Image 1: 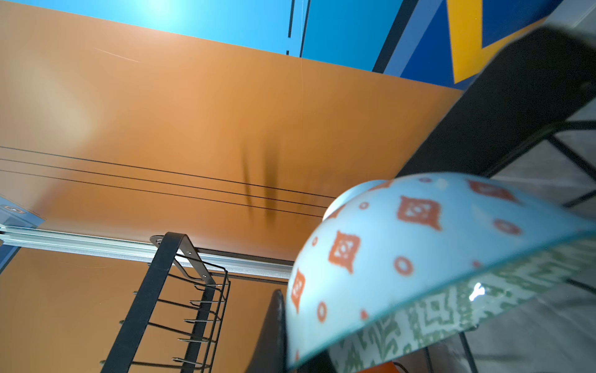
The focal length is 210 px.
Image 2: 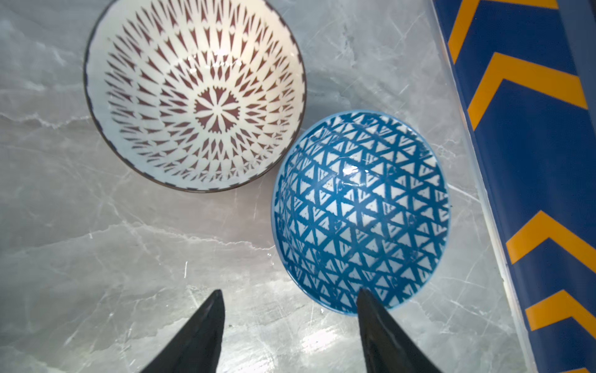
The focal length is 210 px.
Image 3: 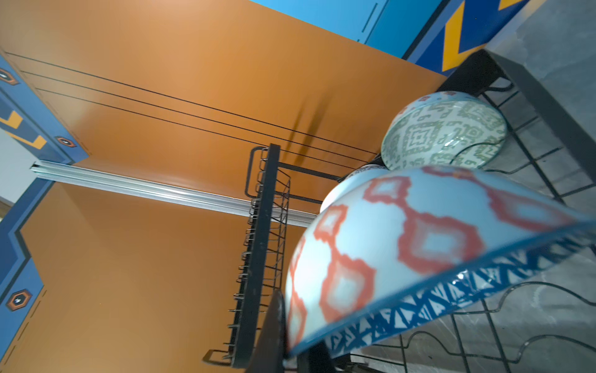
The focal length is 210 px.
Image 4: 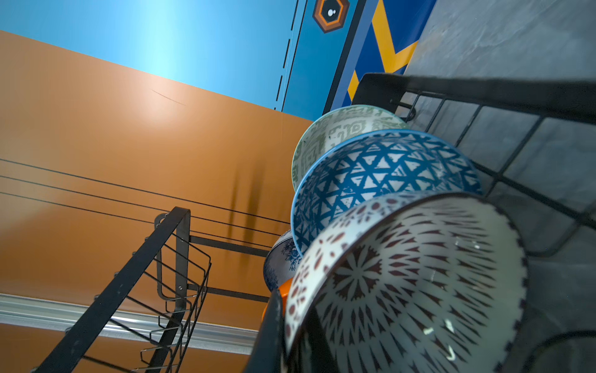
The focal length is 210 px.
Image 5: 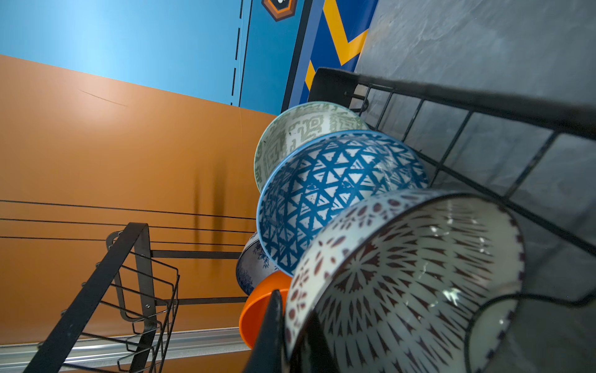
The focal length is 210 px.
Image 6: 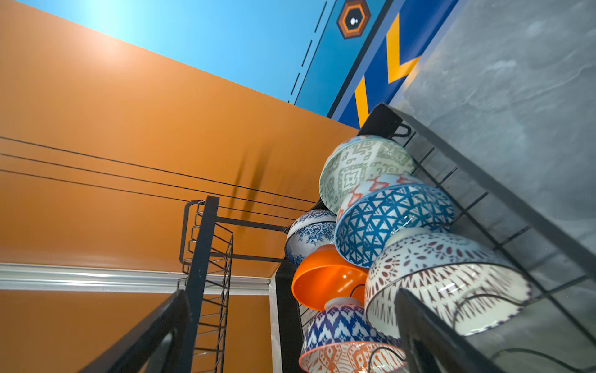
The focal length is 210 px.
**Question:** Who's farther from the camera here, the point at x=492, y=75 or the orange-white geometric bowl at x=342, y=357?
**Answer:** orange-white geometric bowl at x=342, y=357

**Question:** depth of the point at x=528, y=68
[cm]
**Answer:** 19.1

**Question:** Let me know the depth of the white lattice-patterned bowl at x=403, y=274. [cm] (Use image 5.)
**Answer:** 12.4

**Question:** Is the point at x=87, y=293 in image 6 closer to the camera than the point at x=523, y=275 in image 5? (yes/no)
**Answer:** No

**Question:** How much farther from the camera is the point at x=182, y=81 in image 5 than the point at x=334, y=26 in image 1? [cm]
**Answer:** 12.6

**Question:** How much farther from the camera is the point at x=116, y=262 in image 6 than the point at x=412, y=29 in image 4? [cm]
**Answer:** 30.0

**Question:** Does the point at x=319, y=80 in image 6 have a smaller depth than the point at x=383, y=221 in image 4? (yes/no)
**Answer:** No

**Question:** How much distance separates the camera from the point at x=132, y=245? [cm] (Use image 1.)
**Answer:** 63.9

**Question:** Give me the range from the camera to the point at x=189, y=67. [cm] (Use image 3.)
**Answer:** 37.1

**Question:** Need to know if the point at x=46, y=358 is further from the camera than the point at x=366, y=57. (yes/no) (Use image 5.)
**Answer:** No

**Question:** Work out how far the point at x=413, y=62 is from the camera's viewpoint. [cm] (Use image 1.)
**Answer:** 17.5

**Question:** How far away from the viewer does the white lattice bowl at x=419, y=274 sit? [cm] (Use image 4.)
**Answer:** 12.2

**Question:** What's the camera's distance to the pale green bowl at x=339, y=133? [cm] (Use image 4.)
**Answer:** 20.6

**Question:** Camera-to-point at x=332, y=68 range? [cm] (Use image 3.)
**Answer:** 35.2

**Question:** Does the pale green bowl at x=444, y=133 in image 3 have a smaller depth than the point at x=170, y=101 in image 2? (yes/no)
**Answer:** No

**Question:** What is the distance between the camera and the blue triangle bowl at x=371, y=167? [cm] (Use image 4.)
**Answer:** 13.8

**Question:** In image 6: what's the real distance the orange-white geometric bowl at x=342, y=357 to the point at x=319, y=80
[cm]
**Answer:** 37.7

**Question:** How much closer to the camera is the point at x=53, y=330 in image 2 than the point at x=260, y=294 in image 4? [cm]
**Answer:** 39.9

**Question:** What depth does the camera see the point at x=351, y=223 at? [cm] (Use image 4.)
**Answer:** 7.2

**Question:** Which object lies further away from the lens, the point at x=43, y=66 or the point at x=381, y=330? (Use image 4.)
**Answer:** point at x=43, y=66

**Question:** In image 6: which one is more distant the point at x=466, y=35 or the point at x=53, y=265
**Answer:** point at x=53, y=265

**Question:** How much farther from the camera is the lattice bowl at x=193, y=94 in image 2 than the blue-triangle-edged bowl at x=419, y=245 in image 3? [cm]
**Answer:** 10.4

